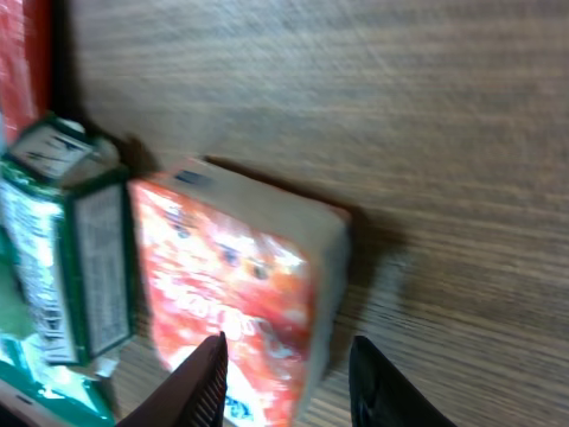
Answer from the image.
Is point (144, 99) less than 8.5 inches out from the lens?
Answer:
yes
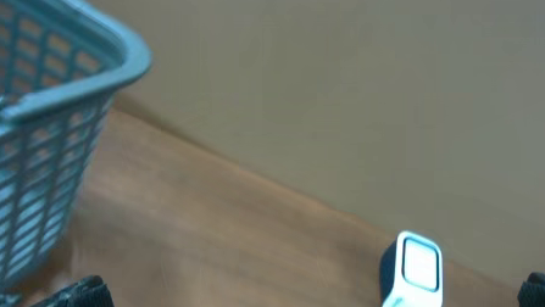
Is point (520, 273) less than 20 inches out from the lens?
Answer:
no
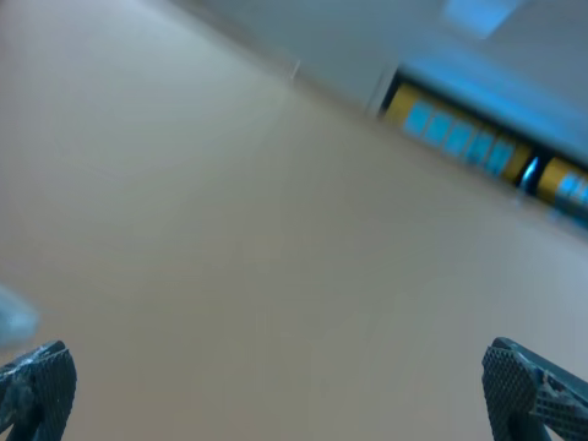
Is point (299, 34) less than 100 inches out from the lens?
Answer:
yes
